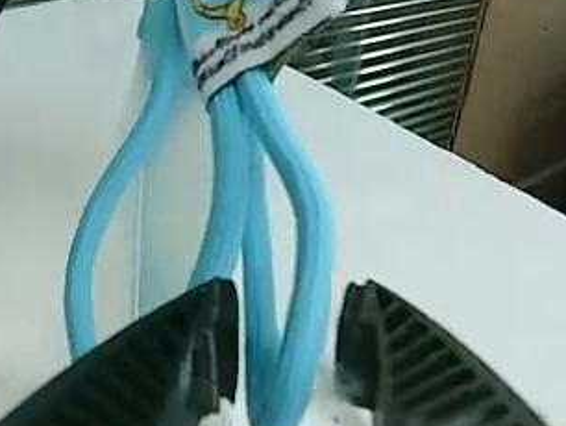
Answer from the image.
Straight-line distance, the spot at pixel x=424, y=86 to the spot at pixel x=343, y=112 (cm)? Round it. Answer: 81 centimetres
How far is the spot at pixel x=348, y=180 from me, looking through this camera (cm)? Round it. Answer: 56 centimetres
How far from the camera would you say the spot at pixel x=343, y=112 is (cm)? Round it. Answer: 65 centimetres
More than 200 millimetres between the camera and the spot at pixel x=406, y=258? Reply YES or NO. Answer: YES
